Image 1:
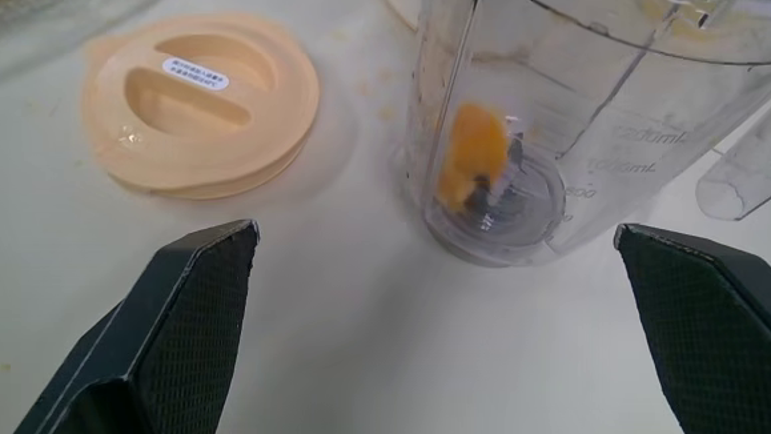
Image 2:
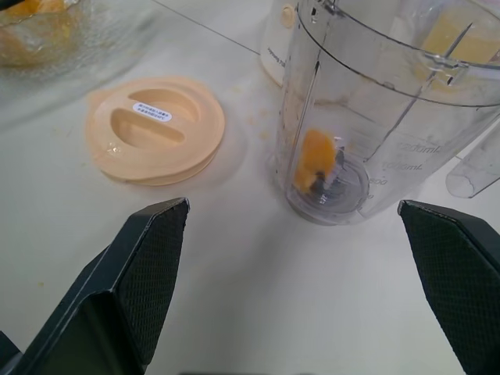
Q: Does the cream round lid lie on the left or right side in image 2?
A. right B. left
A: B. left
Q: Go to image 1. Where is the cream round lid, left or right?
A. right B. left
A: B. left
